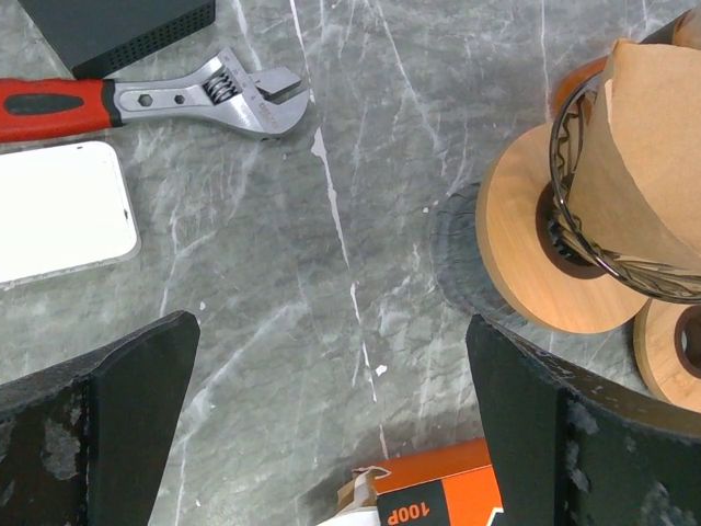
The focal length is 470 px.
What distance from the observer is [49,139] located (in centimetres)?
28.7

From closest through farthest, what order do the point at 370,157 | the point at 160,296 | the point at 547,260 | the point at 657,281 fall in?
the point at 657,281 < the point at 547,260 < the point at 160,296 < the point at 370,157

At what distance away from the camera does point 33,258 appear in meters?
0.259

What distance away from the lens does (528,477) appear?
0.322 feet

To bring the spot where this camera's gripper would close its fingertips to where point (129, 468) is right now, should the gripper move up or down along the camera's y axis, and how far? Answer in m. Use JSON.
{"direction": "down", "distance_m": 0.028}

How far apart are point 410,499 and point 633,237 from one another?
0.188 m

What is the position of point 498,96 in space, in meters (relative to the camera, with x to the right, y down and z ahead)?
(0.122, -0.136, 0.389)

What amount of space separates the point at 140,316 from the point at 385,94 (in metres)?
0.233

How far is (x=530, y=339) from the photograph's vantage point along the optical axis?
0.370 meters

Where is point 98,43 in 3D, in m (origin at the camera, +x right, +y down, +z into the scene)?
(-0.150, -0.131, 0.279)

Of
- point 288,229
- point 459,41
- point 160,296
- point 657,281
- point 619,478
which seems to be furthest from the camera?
point 459,41

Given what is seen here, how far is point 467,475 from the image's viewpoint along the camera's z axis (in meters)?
0.282

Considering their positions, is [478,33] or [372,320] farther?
[478,33]

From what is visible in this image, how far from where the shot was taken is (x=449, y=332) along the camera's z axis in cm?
35.0

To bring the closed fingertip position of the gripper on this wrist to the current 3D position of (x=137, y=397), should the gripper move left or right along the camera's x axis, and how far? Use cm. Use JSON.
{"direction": "left", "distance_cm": 4.3}

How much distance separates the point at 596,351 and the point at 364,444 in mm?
209

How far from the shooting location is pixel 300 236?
326mm

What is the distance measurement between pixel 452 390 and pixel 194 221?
0.216 meters

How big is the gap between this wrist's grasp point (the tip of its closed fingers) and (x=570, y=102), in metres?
0.138

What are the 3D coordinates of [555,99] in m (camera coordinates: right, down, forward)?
(0.176, -0.140, 0.405)

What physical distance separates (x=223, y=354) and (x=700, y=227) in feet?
0.868

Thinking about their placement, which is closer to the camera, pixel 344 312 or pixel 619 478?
pixel 619 478

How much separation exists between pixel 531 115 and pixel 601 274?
0.613 feet

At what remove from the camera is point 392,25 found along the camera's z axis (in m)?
0.368

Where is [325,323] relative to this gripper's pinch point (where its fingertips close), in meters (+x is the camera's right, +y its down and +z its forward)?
(-0.010, 0.023, 0.175)

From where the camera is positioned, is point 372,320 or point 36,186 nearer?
point 36,186

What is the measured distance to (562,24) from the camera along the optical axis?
419 millimetres
